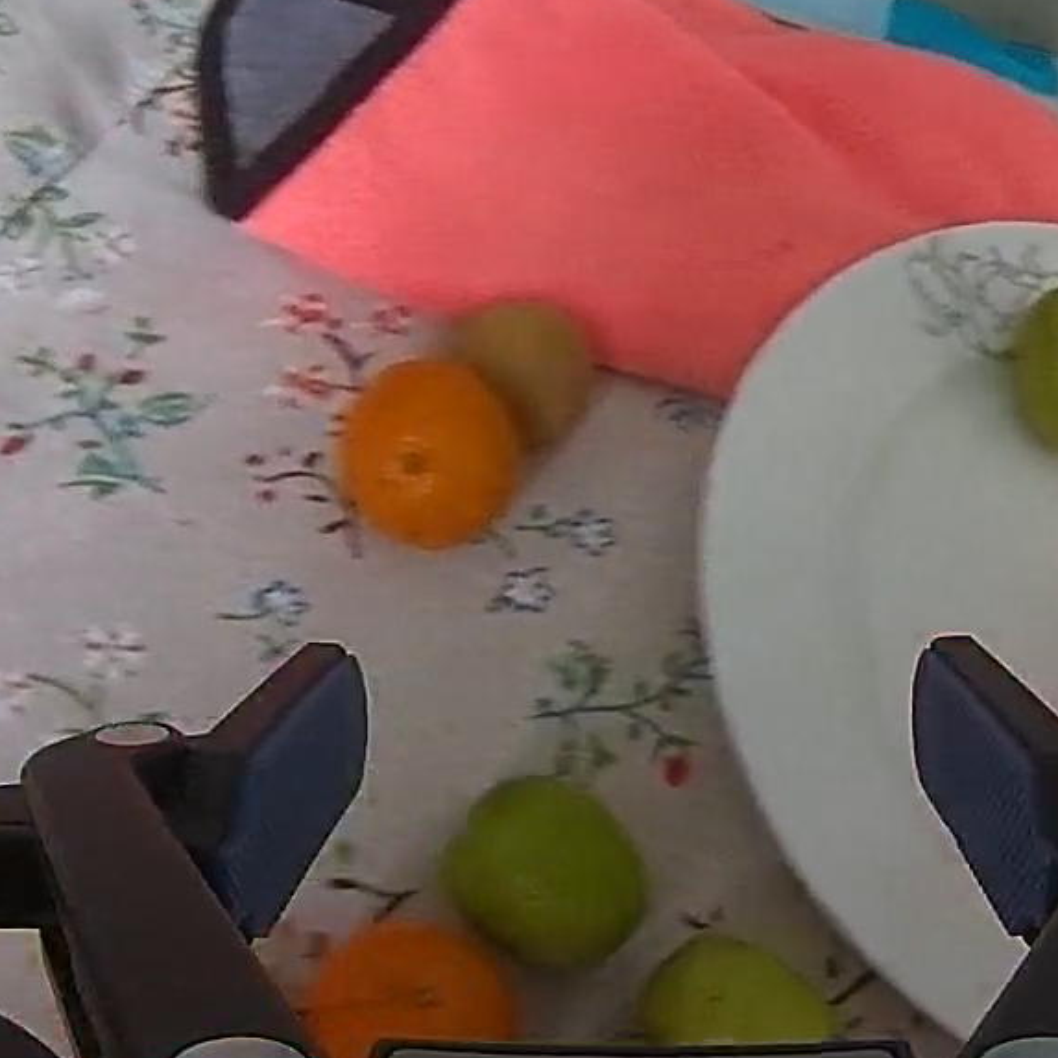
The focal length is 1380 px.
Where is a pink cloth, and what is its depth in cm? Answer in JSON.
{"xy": [739, 154], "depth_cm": 30.3}
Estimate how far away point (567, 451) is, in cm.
27.8
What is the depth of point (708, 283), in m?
0.288
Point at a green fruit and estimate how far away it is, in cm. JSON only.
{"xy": [543, 870], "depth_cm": 19.9}
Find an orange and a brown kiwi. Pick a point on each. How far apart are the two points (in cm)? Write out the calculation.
Orange: at (429, 449), depth ~ 24.1 cm
Brown kiwi: at (529, 359), depth ~ 26.2 cm
Difference across the image ~ 2.2 cm
Depth difference = 26.2 - 24.1 = 2.1 cm
Total distance = sqrt(difference across the image**2 + depth difference**2) = sqrt(2.2**2 + 2.1**2) = 3.0 cm
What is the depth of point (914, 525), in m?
0.274
